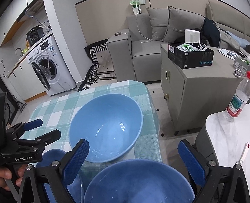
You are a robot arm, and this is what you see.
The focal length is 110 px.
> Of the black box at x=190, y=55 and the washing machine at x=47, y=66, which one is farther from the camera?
the washing machine
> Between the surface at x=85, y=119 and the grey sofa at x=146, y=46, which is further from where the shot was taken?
the grey sofa at x=146, y=46
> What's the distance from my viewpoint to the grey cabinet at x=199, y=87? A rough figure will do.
approx. 34 centimetres
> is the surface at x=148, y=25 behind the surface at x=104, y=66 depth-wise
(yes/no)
no
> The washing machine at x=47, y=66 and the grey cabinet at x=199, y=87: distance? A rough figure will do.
approx. 158 centimetres
